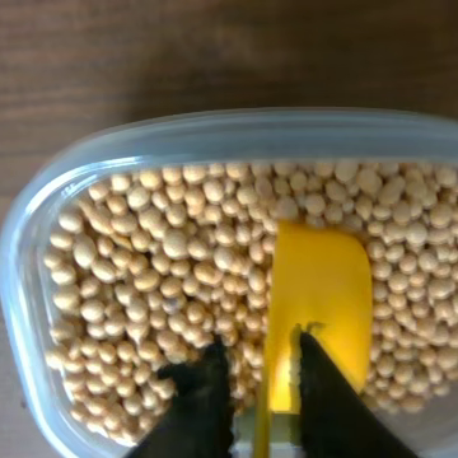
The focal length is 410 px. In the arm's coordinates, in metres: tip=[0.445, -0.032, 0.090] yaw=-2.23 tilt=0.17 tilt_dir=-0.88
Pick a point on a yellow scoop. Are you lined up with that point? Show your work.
Yellow scoop: pixel (321, 269)
Going straight down, the gripper lands at: (246, 296)
Error right in the image ≈ 0.022 m
Error up in the image ≈ 0.016 m
Image right, in the arm's axes = (cos(yaw), sin(yaw)) = (cos(-2.23), sin(-2.23)) = (-0.612, -0.790)
Image up, in the arm's axes = (-sin(yaw), cos(yaw)) = (0.790, -0.612)
Move = error right × image right + error up × image up = 0.022 × (-0.612, -0.790) + 0.016 × (0.790, -0.612) = (-0.001, -0.027) m
Target = tip + move = (0.445, -0.032) + (-0.001, -0.027) = (0.444, -0.059) m
Length of the move = √((-0.001)² + (-0.027)²) = 0.027 m
Lined up (within 0.02 m)? 0.027 ≥ 0.02, so no
